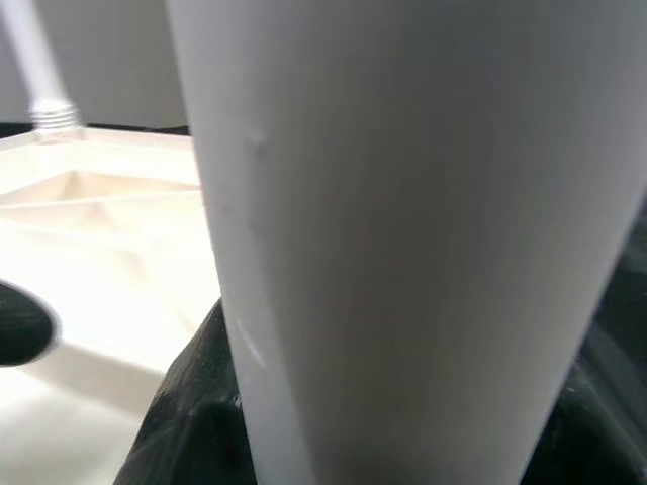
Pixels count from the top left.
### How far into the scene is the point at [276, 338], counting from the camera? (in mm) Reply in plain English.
From the lens, the point at [276, 338] is about 57 millimeters away.

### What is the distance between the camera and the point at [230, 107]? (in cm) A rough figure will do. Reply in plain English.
The camera is separated from the point at [230, 107] by 5 centimeters.

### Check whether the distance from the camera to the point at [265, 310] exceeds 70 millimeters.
No

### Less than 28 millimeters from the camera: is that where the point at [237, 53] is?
No

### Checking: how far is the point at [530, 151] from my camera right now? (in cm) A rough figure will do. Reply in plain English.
The camera sees the point at [530, 151] at a depth of 4 centimeters.

